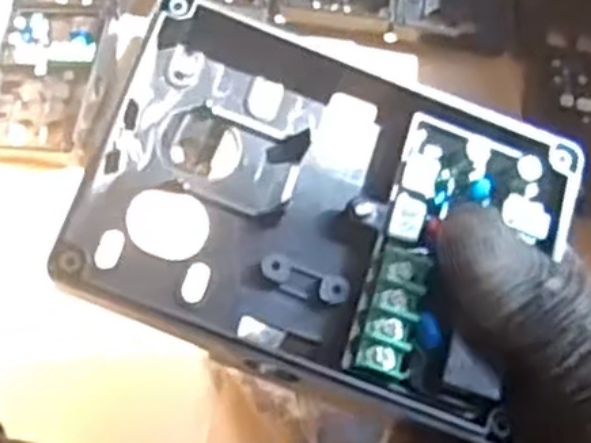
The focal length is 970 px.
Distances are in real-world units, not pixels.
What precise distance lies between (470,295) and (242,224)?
63 millimetres

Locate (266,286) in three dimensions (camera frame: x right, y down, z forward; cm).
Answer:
(-0.8, 1.7, 26.1)

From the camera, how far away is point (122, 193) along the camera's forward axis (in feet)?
0.85

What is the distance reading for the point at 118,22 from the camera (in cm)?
72.0

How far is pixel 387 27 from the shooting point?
73.4 cm

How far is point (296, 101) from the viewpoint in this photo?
0.28 m

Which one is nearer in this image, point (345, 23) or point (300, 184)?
point (300, 184)

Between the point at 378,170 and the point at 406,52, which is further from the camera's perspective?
the point at 406,52

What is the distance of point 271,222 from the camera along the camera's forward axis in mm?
265

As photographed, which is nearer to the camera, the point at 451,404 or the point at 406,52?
the point at 451,404

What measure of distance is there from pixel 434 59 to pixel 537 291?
1.741ft

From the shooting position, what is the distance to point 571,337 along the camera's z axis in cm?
23.2

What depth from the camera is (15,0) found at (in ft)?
2.36

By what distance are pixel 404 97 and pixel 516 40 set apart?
49.4cm

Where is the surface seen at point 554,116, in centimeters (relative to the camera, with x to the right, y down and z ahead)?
(18.6, -7.6, 70.8)

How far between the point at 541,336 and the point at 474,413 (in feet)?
0.09

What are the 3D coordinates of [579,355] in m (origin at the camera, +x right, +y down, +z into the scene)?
(0.065, 0.031, 0.232)

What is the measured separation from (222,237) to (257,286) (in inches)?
0.63

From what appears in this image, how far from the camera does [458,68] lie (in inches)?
29.19

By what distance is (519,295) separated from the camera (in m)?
0.24
